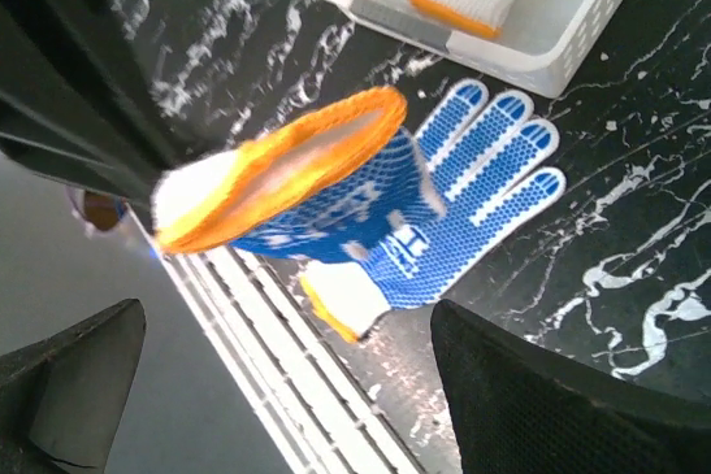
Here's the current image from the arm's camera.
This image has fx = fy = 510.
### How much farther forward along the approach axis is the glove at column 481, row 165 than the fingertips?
20.1cm more.

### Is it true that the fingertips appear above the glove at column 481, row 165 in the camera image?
No.

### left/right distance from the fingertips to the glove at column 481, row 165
I'd say 13.7cm right.

